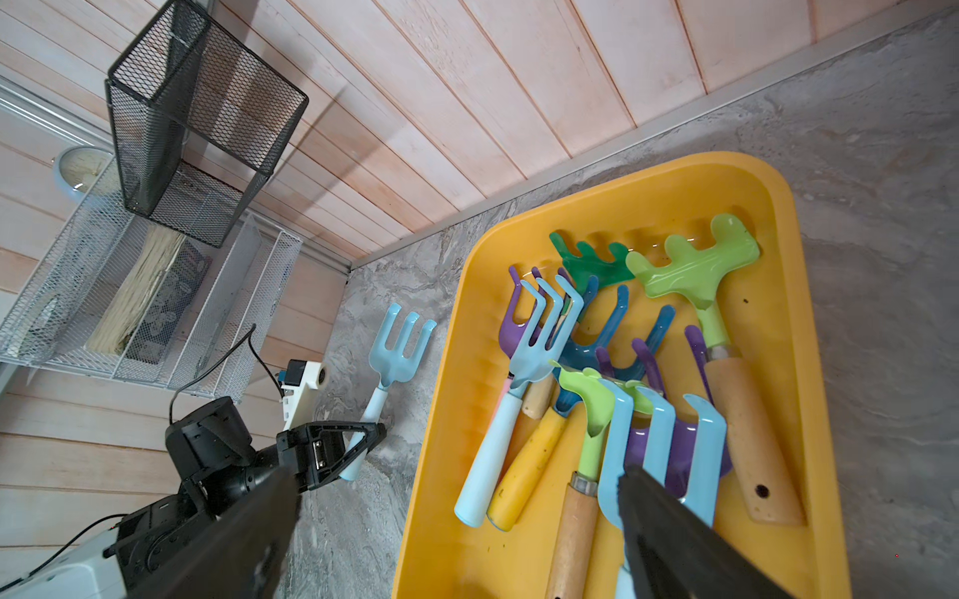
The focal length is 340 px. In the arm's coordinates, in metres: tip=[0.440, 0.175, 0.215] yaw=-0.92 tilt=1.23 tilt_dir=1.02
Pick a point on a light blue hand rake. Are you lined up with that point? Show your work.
Light blue hand rake: at (394, 367)
Where the gripper would land if it went straight down: (690, 523)
Gap right in the picture ≈ -0.306 m
Gap up in the picture ≈ 0.180 m
Picture right, in the arm's axes = (cos(yaw), sin(yaw)) = (cos(-0.92), sin(-0.92)) = (0.606, -0.796)
Picture up, in the arm's axes = (-sin(yaw), cos(yaw)) = (0.796, 0.606)
Move = gap right · picture right + gap up · picture up = -0.306 · (0.606, -0.796) + 0.180 · (0.796, 0.606) = (-0.042, 0.353) m
Target = tip + move = (0.440, 0.175) + (-0.042, 0.353) = (0.398, 0.528) m
Distance to move = √((-0.042)² + 0.353²) = 0.355 m
Lined up (within 0.02 m)? 0.355 ≥ 0.02, so no
